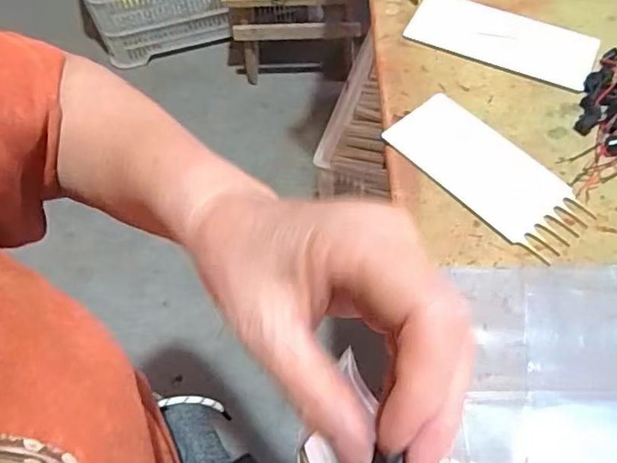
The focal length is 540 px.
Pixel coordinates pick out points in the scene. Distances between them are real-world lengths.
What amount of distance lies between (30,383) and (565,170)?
34.8cm

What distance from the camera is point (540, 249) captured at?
344mm

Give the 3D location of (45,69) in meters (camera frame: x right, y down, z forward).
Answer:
(-0.149, -0.091, 0.328)

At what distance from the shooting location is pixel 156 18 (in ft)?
4.879

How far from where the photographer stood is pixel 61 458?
234 millimetres

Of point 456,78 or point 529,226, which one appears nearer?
point 529,226

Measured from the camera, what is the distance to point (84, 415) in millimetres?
250

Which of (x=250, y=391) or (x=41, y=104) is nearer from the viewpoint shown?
(x=41, y=104)

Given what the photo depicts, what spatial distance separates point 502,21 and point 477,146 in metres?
0.142

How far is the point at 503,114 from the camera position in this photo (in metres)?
0.408

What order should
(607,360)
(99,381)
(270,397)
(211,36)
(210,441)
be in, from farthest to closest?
(211,36) → (270,397) → (210,441) → (607,360) → (99,381)

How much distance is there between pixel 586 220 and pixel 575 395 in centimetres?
12.3

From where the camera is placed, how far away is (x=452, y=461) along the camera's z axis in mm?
280

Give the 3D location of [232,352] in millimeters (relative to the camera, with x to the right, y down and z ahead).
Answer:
(-148, 240, 1073)

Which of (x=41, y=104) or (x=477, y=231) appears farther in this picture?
(x=477, y=231)

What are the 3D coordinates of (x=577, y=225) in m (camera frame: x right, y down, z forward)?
(0.180, -0.004, 0.352)

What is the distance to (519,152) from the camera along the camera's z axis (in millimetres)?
387

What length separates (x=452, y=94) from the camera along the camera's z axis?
1.387 feet

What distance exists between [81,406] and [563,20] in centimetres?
45.4

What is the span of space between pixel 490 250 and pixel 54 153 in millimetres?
271

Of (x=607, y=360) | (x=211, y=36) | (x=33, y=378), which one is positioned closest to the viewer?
(x=33, y=378)

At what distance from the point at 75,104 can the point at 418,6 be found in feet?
0.955

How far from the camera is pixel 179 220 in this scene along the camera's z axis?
0.238m
